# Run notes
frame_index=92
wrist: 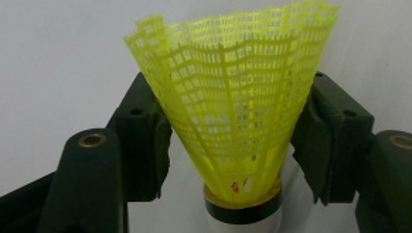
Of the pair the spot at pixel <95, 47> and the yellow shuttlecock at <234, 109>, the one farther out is the spot at pixel <95, 47>.
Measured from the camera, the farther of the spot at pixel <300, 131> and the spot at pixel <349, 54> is the spot at pixel <349, 54>.
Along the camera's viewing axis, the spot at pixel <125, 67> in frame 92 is 6.2 in out.
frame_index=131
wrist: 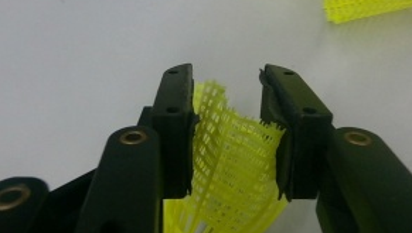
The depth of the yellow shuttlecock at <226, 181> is 3.7 in.
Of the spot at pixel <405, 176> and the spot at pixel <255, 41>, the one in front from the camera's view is the spot at pixel <405, 176>.
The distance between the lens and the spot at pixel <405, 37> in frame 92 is 4.5 in.
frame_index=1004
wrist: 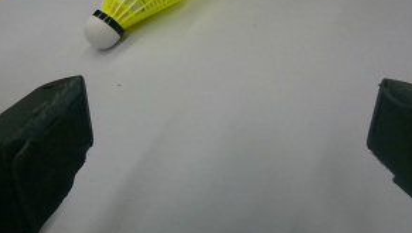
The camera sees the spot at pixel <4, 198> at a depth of 2.6 in.
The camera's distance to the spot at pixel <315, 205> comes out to 4.9 in.
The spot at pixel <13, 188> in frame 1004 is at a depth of 2.6 in.
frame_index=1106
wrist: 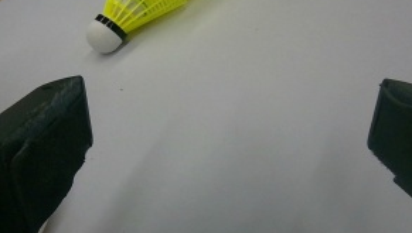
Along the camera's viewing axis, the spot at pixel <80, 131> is 3.6 in out.
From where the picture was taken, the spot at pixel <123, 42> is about 9.6 in away.
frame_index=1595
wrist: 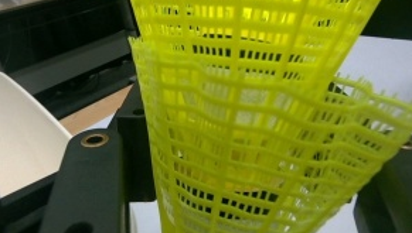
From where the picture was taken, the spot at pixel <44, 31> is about 64.2 in away.
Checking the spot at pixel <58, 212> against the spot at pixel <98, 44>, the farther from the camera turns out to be the spot at pixel <98, 44>.
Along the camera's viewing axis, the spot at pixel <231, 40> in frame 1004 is 8.2 in out.
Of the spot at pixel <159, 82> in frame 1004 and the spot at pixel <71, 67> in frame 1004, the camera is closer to the spot at pixel <159, 82> in frame 1004.
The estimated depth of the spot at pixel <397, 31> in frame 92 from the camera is 4.6 in.
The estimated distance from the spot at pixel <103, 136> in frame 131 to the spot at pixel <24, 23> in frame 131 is 4.0 in.
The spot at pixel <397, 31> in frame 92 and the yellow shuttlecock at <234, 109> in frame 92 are 3.3 in apart.
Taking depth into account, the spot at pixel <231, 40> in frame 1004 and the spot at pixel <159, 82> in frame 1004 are 2.3 in apart.
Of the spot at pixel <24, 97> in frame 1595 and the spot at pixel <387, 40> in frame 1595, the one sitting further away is the spot at pixel <387, 40> in frame 1595.
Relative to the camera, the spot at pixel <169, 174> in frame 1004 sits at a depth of 6.0 in.
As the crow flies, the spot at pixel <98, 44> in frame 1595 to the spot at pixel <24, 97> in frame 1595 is 67.0 in.
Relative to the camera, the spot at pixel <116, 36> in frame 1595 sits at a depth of 72.2 in.
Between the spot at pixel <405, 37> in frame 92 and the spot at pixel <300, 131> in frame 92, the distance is 2.5 in.
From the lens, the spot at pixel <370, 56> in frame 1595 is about 20.3 in away.
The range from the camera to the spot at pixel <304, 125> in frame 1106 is 6.0 in.
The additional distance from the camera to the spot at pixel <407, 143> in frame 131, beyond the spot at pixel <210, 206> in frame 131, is 1.2 in.
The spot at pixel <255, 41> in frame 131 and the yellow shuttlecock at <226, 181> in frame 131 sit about 3.4 in from each other.
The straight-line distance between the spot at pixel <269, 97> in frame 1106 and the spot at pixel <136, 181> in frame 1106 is 3.3 in.
